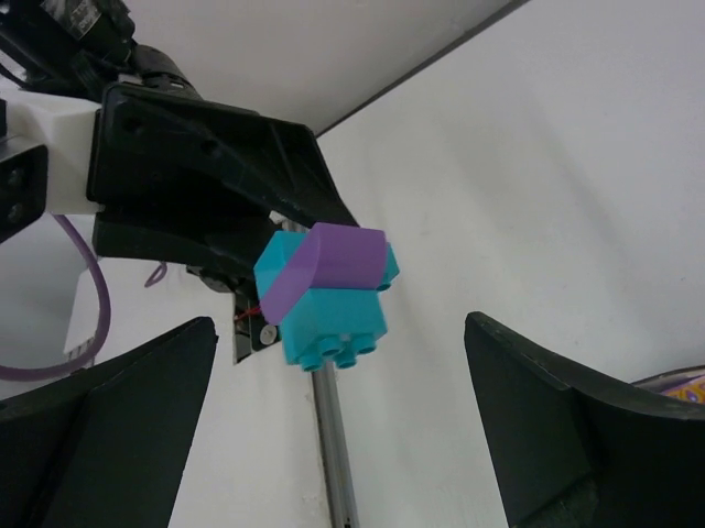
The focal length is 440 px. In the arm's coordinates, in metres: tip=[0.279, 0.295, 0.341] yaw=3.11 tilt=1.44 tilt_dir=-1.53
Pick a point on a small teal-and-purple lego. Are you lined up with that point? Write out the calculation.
Small teal-and-purple lego: pixel (322, 277)
Where the gripper would land if lowered vertically: (375, 347)
Offset right in the picture ≈ -0.009 m
Offset up in the picture ≈ 0.023 m
Picture right, in the arm's axes = (cos(yaw), sin(yaw)) = (cos(3.11), sin(3.11)) = (-1.000, 0.032)
Picture up, in the arm's axes = (-sin(yaw), cos(yaw)) = (-0.032, -1.000)
Move = offset right × picture right + offset up × picture up = -0.009 × (-1.000, 0.032) + 0.023 × (-0.032, -1.000) = (0.008, -0.023) m
Target = tip + move = (0.279, 0.295) + (0.008, -0.023) = (0.287, 0.272) m
Length of the move = √(0.008² + (-0.023)²) = 0.024 m
Lined up (within 0.02 m)? 0.024 ≥ 0.02, so no
